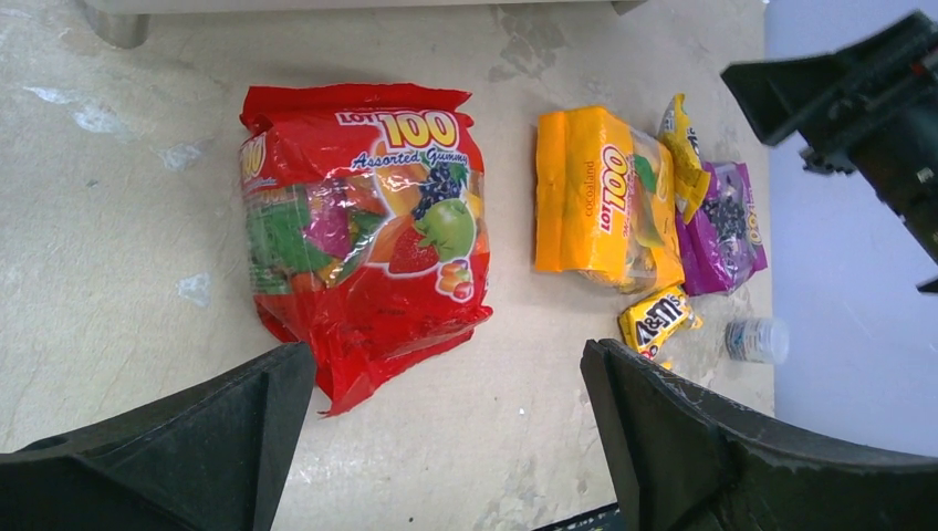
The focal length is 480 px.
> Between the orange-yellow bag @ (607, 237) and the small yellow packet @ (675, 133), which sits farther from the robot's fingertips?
The small yellow packet.
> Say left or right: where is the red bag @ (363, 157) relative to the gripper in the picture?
Left.
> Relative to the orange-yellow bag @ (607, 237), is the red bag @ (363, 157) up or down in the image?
Up.
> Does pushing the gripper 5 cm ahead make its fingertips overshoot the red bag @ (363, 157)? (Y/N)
N.
